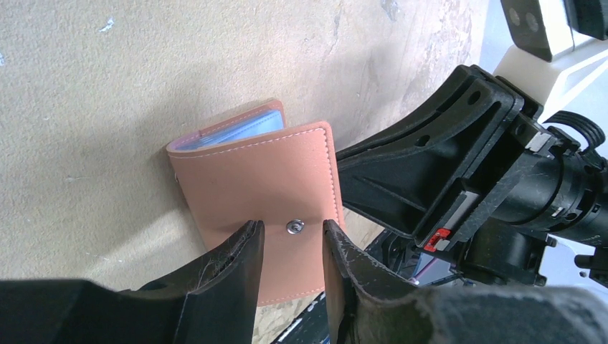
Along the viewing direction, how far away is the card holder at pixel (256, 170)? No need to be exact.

14 cm

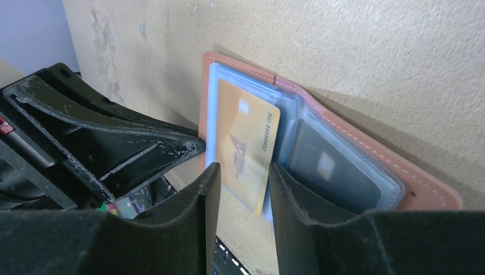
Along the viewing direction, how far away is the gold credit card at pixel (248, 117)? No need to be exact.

15 cm

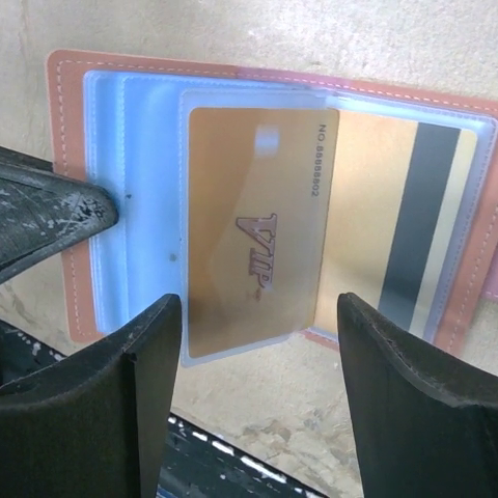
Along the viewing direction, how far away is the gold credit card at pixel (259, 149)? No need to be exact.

14 cm

